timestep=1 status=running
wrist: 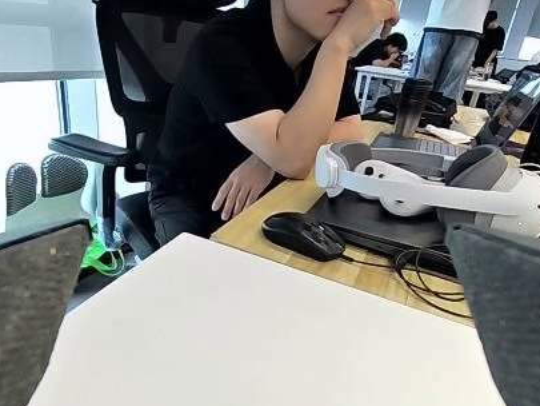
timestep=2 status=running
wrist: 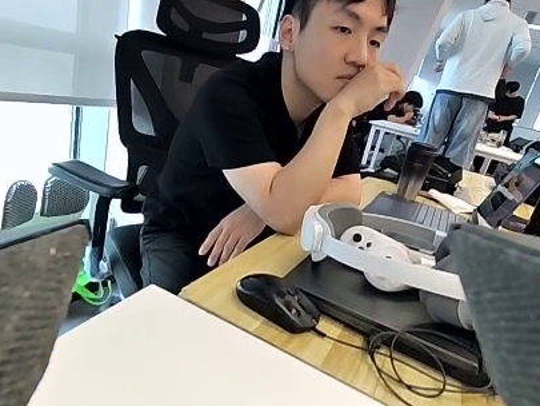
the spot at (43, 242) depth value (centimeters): 7.6
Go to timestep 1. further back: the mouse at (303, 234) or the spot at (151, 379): mouse at (303, 234)
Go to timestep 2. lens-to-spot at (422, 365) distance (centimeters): 43.9
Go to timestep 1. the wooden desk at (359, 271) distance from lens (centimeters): 46.0
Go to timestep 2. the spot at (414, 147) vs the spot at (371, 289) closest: spot at (371, 289)
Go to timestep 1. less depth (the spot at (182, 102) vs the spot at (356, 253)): spot at (356, 253)
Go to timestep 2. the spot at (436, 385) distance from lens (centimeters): 41.1
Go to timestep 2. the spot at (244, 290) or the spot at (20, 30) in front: spot at (244, 290)
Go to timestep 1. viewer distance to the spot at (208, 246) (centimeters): 45.5
